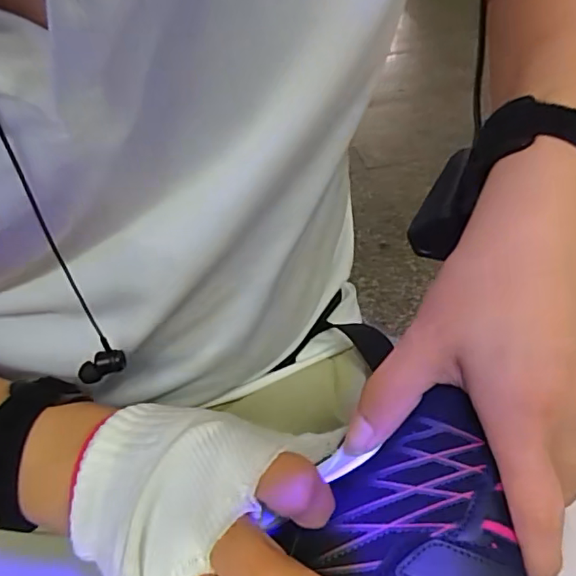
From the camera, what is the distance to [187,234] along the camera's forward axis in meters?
0.29

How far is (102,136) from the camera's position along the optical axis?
22.6cm

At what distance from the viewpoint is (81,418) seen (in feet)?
0.92

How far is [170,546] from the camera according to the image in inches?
8.14

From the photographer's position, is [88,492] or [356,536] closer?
[356,536]

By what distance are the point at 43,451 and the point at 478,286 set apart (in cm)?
22.4

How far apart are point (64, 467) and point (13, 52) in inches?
7.40

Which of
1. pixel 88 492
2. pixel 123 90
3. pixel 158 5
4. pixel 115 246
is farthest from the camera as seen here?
pixel 115 246

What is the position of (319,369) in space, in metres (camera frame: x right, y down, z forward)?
(0.026, 0.069, 0.434)

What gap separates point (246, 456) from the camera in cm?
21.3

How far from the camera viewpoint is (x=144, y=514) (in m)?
0.21

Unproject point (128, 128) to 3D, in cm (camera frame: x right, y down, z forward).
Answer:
(-6.5, -6.3, 23.2)

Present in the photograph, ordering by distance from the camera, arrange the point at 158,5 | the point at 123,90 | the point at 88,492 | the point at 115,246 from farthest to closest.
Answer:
the point at 115,246
the point at 88,492
the point at 123,90
the point at 158,5

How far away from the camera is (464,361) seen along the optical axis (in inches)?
8.96

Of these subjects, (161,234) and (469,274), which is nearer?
(469,274)

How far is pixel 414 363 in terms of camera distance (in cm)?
23.5

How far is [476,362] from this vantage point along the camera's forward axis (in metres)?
0.22

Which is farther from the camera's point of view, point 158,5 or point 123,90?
point 123,90

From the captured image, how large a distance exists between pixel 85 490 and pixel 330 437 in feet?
0.39

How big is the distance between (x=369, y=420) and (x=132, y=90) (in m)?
0.17

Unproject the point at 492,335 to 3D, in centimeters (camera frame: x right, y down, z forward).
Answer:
(8.5, 2.1, 22.1)

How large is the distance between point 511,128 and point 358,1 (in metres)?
0.10

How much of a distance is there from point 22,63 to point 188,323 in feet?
0.57
